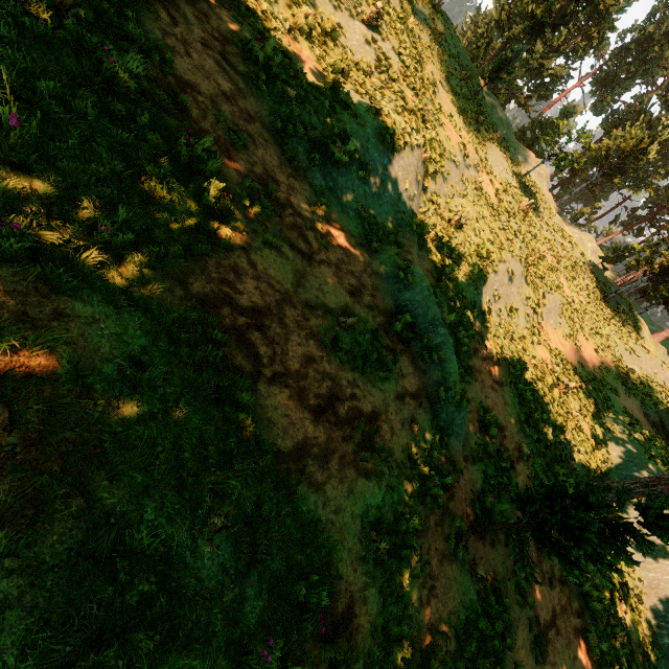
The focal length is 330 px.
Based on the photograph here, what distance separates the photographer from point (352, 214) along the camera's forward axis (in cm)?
883

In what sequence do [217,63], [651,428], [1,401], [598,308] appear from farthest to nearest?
[598,308]
[651,428]
[217,63]
[1,401]

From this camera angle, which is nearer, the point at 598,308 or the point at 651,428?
the point at 651,428

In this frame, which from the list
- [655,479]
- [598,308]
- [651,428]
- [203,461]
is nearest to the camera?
[203,461]

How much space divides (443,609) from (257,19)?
13.6 metres

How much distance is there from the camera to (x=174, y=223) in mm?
4500

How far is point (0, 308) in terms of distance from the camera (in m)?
2.52

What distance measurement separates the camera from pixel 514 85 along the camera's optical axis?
4150cm

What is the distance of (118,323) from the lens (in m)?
3.23

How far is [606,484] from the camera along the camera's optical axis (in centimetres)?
1195

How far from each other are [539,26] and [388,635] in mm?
40740

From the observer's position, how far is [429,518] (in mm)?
6707

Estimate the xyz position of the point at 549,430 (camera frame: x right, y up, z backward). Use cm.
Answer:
(808, -360, -1259)

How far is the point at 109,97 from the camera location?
4.19 m

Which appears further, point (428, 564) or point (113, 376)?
point (428, 564)

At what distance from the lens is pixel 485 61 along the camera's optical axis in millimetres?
50438

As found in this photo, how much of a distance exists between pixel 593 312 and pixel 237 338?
1180 inches

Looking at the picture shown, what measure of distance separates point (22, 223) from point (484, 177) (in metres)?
19.6

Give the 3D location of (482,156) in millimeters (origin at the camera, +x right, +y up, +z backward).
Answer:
(9320, 11231, -21078)

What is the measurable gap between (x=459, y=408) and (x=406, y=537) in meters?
3.75

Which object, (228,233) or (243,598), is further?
(228,233)

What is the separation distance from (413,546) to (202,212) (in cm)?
658

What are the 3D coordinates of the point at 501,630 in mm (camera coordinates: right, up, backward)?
(3331, -5921, -6684)
